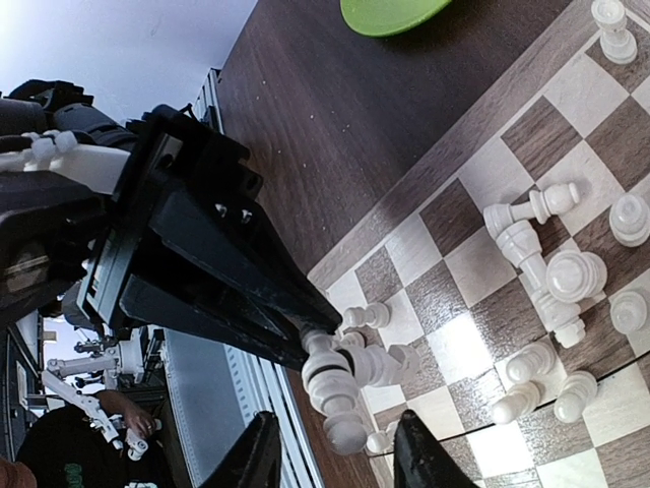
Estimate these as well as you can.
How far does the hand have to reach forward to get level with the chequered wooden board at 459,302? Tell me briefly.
Roughly 0.074 meters ahead of the tips.
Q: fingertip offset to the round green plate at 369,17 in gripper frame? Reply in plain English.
Estimate: 0.030 meters to the right, 0.158 meters up and 0.232 meters forward.
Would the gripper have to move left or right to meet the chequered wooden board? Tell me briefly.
Confirmed: right.
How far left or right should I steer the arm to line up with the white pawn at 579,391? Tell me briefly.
Looks like 0.091 meters to the right.
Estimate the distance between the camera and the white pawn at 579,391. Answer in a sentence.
The depth is 0.096 meters.
